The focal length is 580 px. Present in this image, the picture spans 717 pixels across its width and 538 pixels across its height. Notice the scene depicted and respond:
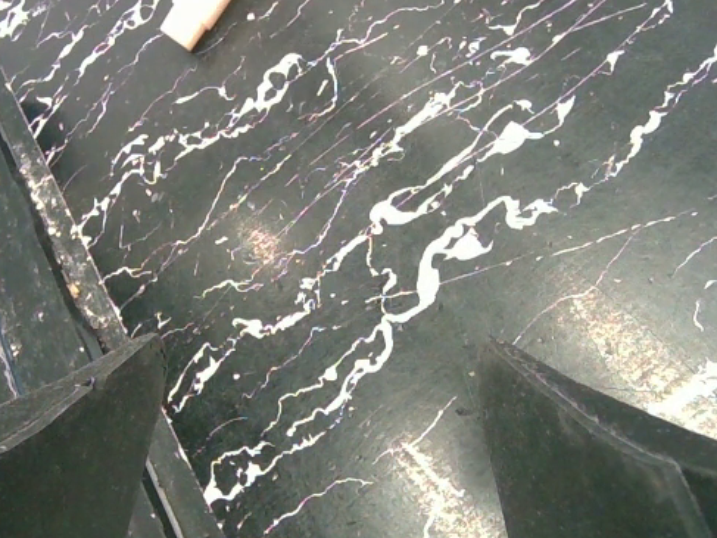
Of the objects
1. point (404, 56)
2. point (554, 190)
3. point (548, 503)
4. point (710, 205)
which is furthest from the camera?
point (404, 56)

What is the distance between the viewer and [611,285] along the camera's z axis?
271 mm

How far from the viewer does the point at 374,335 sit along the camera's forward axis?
1.005 ft

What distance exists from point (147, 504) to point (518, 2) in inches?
14.12

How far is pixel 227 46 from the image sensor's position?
0.40 meters

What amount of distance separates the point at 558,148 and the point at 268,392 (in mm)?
200

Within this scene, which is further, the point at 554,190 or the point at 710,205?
the point at 554,190

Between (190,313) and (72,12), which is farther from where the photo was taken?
(72,12)

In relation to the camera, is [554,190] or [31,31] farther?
[31,31]

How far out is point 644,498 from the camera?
0.07 metres

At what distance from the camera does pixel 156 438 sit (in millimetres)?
342

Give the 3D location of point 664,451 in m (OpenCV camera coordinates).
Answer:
(0.040, 0.024, 0.078)

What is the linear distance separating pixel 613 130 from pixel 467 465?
176 millimetres

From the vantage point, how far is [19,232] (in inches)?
17.30

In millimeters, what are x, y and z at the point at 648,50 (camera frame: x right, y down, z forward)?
(143, -107, 293)

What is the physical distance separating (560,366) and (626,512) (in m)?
0.20

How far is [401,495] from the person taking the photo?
0.28 meters

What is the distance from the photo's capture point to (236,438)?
1.054ft

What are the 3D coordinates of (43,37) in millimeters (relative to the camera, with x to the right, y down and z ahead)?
(-277, -204, 490)

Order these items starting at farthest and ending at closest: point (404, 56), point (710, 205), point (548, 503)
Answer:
point (404, 56) → point (710, 205) → point (548, 503)

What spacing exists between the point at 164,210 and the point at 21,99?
0.21 metres

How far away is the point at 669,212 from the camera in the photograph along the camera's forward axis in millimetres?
270

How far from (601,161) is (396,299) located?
121 millimetres
